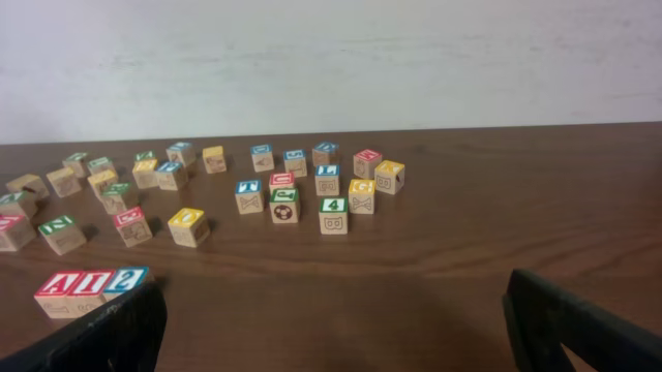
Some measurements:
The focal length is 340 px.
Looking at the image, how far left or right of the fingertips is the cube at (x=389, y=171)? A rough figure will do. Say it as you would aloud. Seventy-six millimetres right.
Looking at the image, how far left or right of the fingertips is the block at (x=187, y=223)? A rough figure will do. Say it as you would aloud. One hundred fifty-two millimetres left.
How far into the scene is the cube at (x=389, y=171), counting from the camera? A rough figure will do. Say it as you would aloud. Four hundred twenty-eight millimetres.
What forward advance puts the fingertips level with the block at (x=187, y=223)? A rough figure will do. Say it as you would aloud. Two hundred thirty-seven millimetres.
